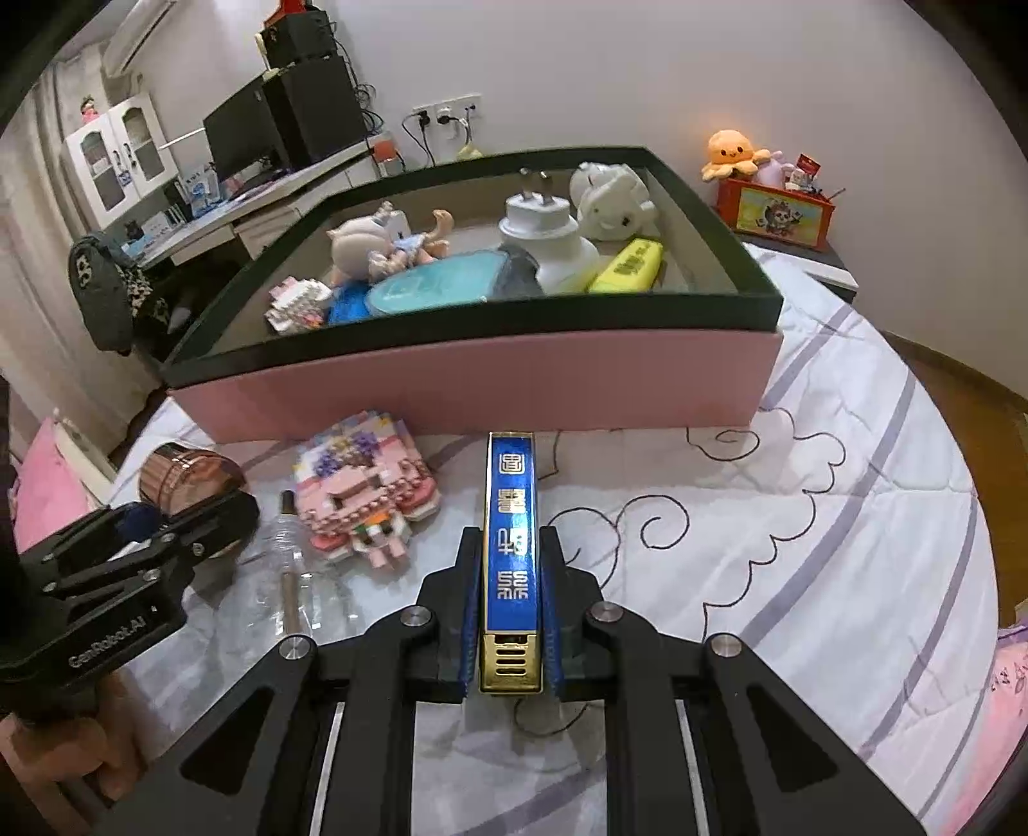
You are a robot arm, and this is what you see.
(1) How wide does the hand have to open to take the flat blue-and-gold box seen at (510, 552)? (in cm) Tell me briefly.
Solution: Somewhere near 1.4 centimetres.
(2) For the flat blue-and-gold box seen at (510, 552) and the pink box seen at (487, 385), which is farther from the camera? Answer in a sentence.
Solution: The pink box is farther.
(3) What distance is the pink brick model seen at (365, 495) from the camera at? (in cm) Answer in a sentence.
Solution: The depth is 12.8 centimetres.
